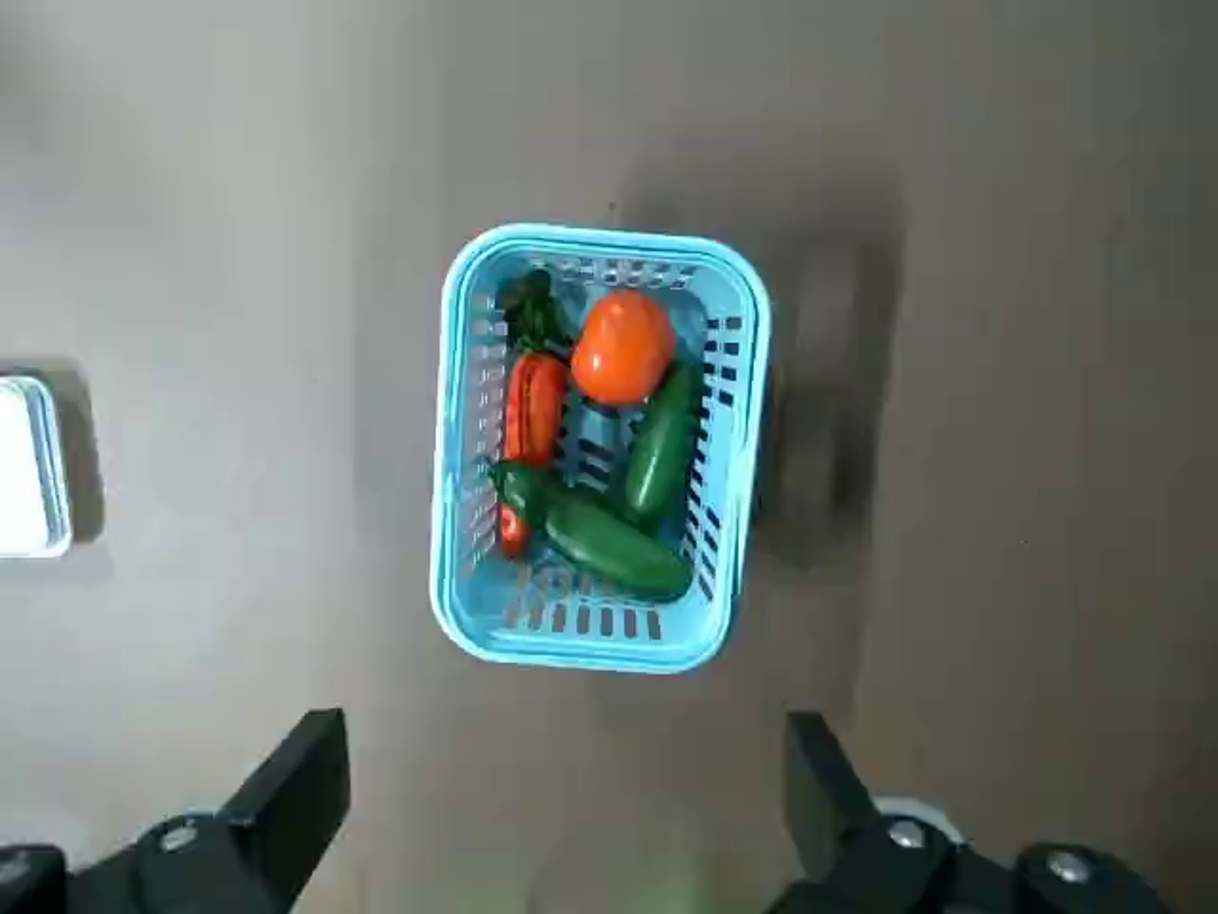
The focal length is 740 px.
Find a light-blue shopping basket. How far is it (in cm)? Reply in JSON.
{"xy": [604, 238], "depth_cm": 43.6}
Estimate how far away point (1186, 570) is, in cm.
63.7
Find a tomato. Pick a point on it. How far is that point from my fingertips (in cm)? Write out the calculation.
Where the fingertips would meet: pixel (571, 718), depth ≈ 15.6 cm
Tomato: pixel (625, 345), depth ≈ 51.6 cm
Ahead = object depth - fingertip depth = 51.6 - 15.6 = 36.0 cm
Right of the fingertips ≈ 1.8 cm
Down from the fingertips ≈ -13.5 cm
Straight-line distance = √(ahead² + right² + down²) = √(36.0² + 1.8² + (-13.5)²) = 38.5 cm
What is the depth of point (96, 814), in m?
0.664
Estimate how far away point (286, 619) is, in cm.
63.5
